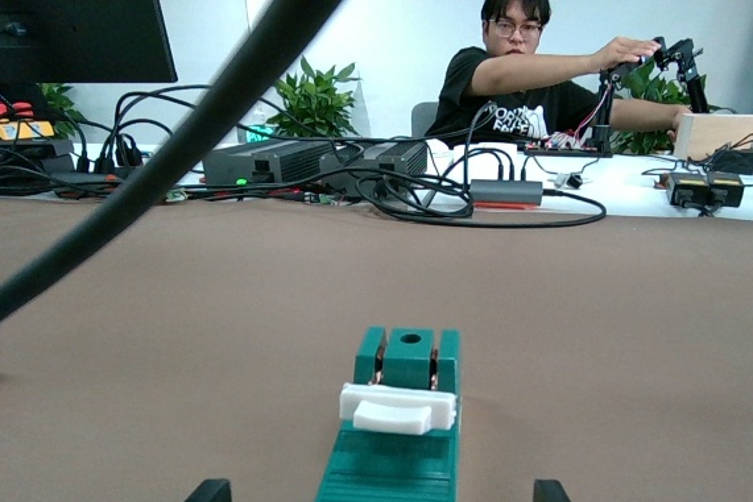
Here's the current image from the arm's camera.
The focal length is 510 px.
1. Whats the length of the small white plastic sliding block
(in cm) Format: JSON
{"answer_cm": 3.8}
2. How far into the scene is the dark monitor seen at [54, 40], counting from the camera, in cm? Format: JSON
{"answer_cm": 75.0}
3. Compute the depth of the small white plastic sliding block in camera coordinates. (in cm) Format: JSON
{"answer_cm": 16.6}
